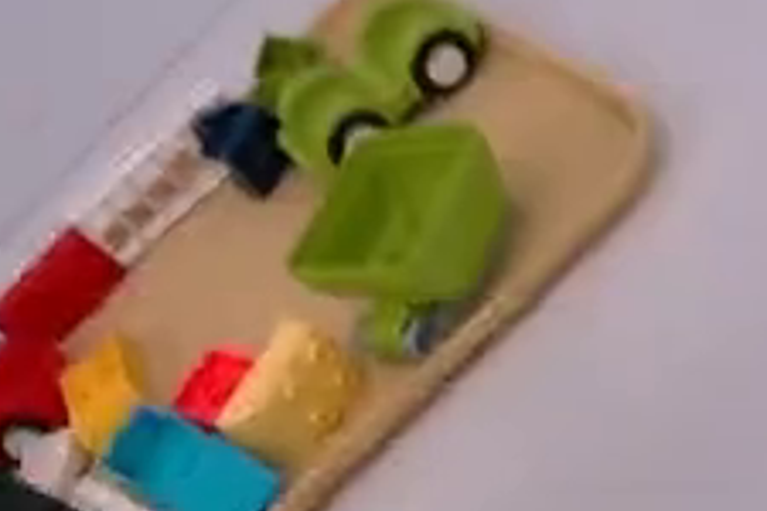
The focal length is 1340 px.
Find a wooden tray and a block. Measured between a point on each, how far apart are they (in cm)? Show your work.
Wooden tray: at (213, 284), depth ≈ 60.5 cm
Block: at (294, 396), depth ≈ 47.3 cm
Difference in the image plane ≈ 7.0 cm
Depth difference = 60.5 - 47.3 = 13.2 cm
Distance = √(difference in the image plane² + depth difference²) = √(7.0² + 13.2²) = 14.9 cm
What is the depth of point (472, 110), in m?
0.55
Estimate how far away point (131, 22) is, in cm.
76.5
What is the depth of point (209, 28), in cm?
78.1
